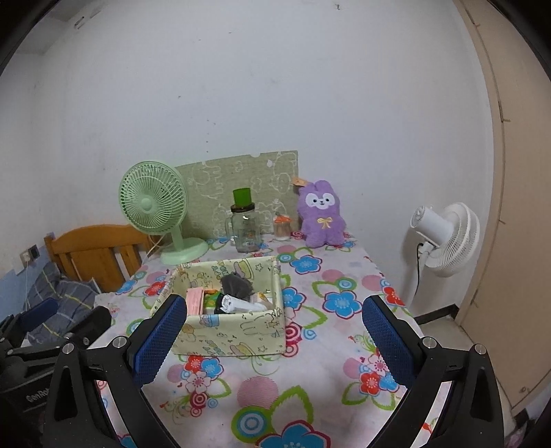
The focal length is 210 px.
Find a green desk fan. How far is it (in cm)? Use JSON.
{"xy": [155, 210], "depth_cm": 49.6}
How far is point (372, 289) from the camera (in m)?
0.41
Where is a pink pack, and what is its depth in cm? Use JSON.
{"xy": [195, 301], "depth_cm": 32.9}
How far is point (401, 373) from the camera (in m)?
0.06
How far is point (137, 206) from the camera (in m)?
0.48
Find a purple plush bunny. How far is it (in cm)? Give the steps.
Pixel: (322, 216)
Edges: (301, 218), (340, 211)
Span in the image = sqrt((340 - 301)**2 + (218 - 211)**2) = 40 px
Actual span ~ 12.2 cm
Distance = focal length * actual span / span in the image = 210 * 12.2 / 40 = 64.0 cm
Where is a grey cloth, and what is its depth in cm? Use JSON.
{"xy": [238, 284], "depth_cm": 36.7}
